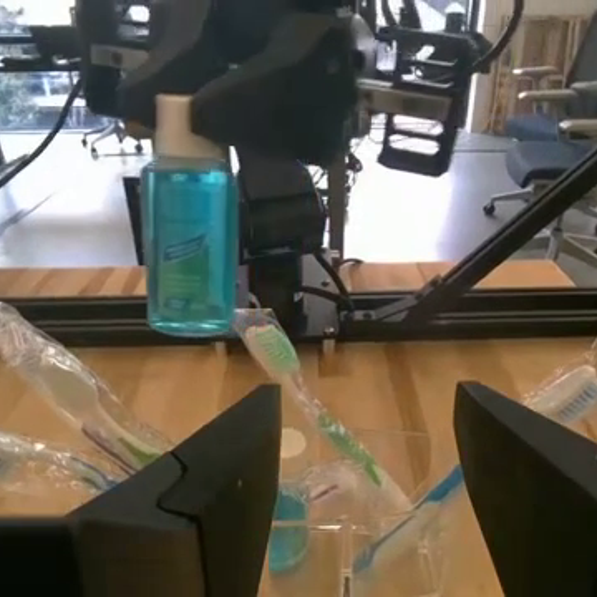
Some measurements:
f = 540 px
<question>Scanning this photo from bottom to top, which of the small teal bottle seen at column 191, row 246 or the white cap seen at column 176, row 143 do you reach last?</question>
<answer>the white cap</answer>
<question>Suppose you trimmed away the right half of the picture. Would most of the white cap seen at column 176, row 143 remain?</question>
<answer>yes</answer>
